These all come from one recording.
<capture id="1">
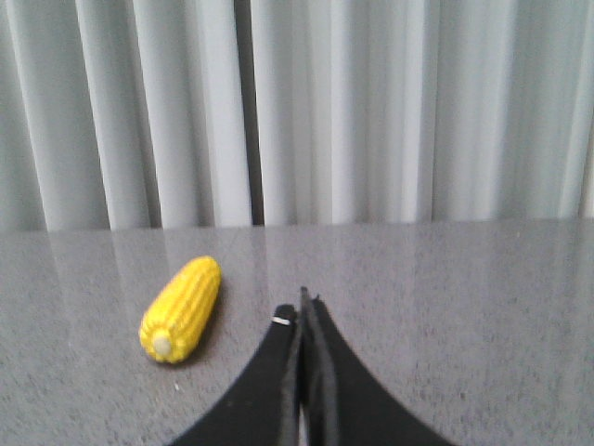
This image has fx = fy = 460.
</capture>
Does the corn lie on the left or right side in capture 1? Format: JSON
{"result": "left"}
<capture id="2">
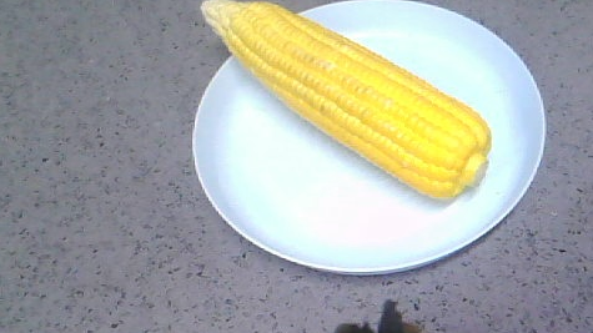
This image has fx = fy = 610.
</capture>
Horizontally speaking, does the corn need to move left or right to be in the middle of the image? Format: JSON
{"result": "left"}
